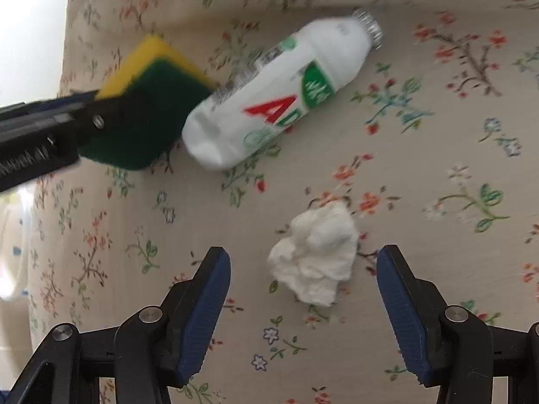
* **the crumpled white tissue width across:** 0.04 m
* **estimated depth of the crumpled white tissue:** 0.13 m
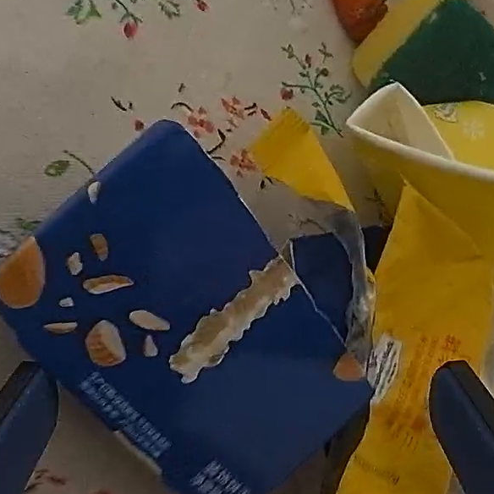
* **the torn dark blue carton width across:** 0.06 m
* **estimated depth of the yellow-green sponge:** 0.19 m
